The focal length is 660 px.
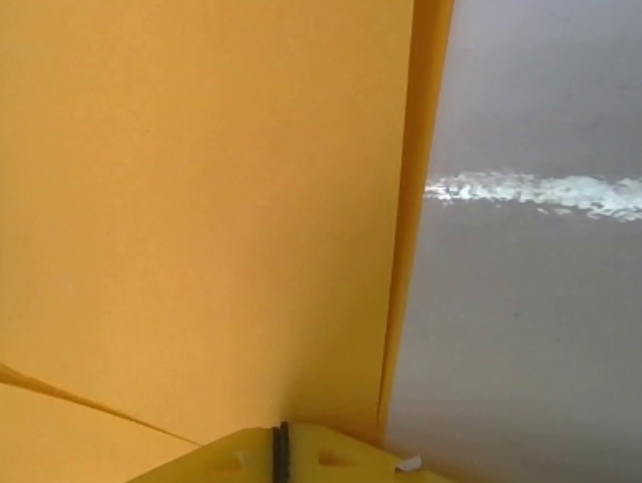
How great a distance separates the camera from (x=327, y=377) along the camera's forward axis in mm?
90

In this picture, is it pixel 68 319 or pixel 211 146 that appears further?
pixel 68 319

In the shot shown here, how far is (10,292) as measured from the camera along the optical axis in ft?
0.435

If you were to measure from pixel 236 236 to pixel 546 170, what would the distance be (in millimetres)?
44

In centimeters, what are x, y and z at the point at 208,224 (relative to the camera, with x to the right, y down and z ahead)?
(-1.7, -0.3, 9.9)

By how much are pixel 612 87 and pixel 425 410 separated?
43 mm

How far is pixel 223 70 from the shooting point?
0.093 metres

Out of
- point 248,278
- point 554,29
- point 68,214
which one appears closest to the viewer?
point 554,29

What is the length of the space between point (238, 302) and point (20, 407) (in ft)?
0.228

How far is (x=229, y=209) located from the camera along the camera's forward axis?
3.78 inches

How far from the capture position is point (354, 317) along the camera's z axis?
0.284ft

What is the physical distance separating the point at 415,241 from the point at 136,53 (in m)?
0.056

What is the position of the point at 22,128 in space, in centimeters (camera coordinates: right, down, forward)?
(-5.8, -2.2, 12.3)

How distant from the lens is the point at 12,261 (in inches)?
5.15

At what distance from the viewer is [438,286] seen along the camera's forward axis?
81 millimetres

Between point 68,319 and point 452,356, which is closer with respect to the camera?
point 452,356

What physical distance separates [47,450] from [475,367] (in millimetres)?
95

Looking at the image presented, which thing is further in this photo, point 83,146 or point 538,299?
point 83,146

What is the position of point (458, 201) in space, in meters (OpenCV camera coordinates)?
(0.016, -0.005, 0.078)

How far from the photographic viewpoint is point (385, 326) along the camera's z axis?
3.32 inches

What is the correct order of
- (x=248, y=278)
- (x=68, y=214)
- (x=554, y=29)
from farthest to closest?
(x=68, y=214) → (x=248, y=278) → (x=554, y=29)

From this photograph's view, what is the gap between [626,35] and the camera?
6.7 cm
